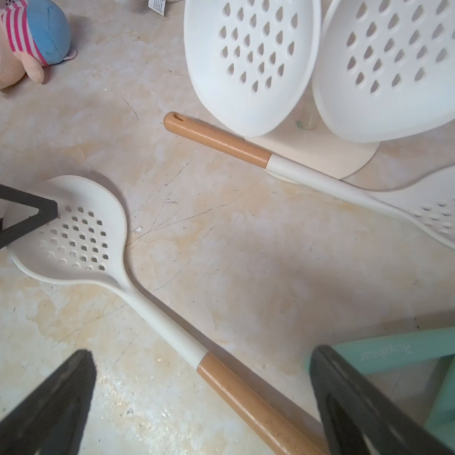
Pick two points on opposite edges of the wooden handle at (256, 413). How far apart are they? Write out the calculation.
Physical size ~ 2.0 cm
Edge pixels: (247, 424), (266, 402)
Size in the image = sqrt((266 - 247)**2 + (424 - 402)**2) = 29 px
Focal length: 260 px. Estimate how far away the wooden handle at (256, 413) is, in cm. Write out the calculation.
Distance = focal length * physical size / size in the image = 260 * 2.0 / 29 = 17.9 cm
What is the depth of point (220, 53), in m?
0.194
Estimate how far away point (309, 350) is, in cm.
21.0
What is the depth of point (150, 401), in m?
0.221
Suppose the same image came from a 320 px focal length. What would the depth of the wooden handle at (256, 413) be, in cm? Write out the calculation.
Distance = focal length * physical size / size in the image = 320 * 2.0 / 29 = 22.1 cm
